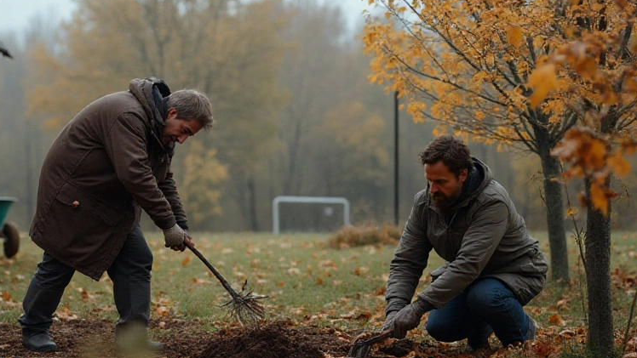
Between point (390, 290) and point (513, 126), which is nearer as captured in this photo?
point (390, 290)

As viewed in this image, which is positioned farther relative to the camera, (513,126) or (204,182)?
(204,182)

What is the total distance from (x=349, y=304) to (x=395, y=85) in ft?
6.87

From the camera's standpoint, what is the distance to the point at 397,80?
7489 millimetres

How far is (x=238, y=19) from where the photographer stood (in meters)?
26.7

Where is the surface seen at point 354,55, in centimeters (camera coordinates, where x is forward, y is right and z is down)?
(3882, 172, -602)

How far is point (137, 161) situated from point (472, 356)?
92.4 inches

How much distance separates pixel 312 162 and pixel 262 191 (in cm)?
274

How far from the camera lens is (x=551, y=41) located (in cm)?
434

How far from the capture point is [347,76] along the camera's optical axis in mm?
38004

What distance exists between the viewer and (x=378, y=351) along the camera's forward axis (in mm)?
4910

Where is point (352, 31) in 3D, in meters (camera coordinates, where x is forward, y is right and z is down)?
(42.58, 1.75, -7.92)

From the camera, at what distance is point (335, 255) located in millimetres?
11485

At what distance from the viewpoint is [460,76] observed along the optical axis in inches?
298

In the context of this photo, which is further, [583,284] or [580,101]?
[583,284]

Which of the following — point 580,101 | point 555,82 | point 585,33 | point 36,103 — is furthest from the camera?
point 36,103

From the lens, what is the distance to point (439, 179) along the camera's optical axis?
4.58m

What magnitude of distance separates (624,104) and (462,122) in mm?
3124

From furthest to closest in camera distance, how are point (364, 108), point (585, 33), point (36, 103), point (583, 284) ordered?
point (364, 108)
point (36, 103)
point (583, 284)
point (585, 33)

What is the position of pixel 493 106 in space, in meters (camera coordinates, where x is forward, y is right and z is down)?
(7.69, 1.65, -0.69)

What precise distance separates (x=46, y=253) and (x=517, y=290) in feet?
9.60

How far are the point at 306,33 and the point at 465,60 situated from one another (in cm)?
3130

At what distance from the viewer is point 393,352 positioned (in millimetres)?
4927
